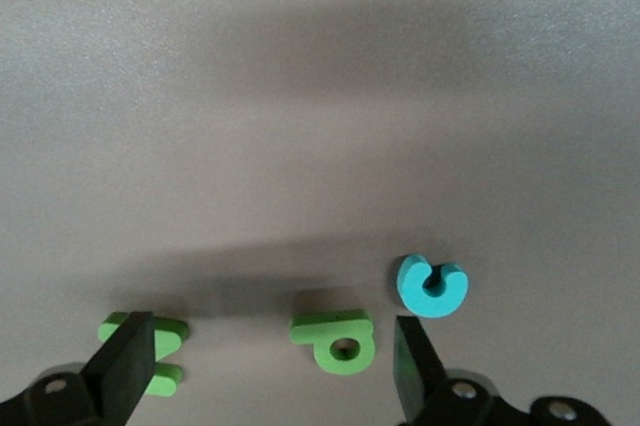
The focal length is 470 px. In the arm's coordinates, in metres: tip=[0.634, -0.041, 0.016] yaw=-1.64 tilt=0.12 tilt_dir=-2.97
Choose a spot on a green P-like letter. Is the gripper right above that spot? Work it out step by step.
Green P-like letter: at (339, 335)
Spot straight below the gripper: (275, 312)
Gap right in the image ≈ 0.024 m
Gap up in the image ≈ -0.006 m
Image right, in the arm's axes = (cos(yaw), sin(yaw)) = (cos(-1.64), sin(-1.64)) = (-0.069, -0.998)
Image up, in the arm's axes = (-sin(yaw), cos(yaw)) = (0.998, -0.069)
Move = gap right · image right + gap up · image up = 0.024 · (-0.069, -0.998) + (-0.006) · (0.998, -0.069) = (-0.008, -0.024) m
New position = tip + move = (0.634, -0.041) + (-0.008, -0.024) = (0.626, -0.065) m
Distance to move = √((-0.008)² + (-0.024)²) = 0.025 m
Lined up (within 0.02 m)? 0.025 ≥ 0.02, so no
